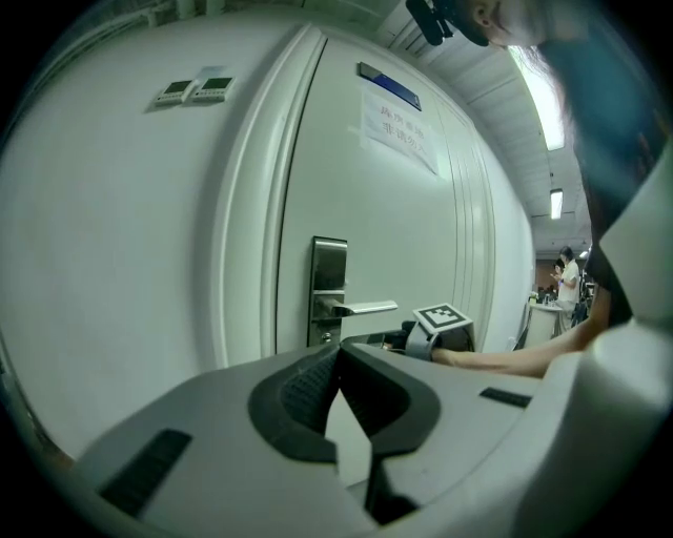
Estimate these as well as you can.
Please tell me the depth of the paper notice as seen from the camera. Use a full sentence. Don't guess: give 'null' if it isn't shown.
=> The camera sees the paper notice at a depth of 36.8 centimeters.
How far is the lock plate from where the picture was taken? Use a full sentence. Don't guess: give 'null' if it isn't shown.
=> Seen from the camera, the lock plate lies at a depth of 29.4 centimeters.
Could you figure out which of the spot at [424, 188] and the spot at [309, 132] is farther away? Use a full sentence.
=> Measured from the camera, the farther of the spot at [424, 188] and the spot at [309, 132] is the spot at [424, 188].
